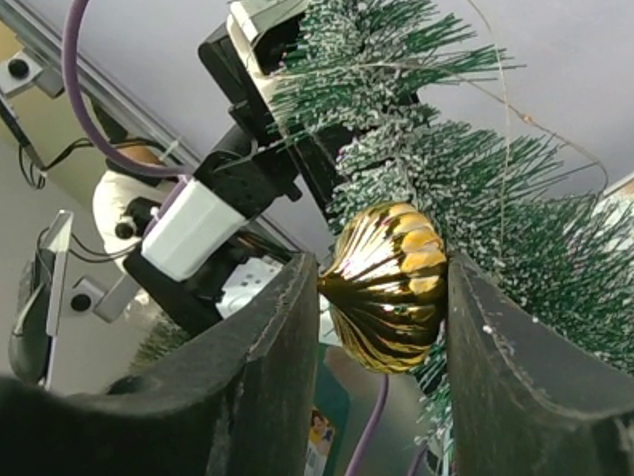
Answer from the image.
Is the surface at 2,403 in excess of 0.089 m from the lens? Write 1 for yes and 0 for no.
0
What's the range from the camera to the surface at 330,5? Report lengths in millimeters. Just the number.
193
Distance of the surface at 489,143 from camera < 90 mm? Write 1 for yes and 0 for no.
0
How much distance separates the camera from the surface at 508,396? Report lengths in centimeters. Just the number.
7.3
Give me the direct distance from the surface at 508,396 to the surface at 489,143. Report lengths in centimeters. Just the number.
14.6
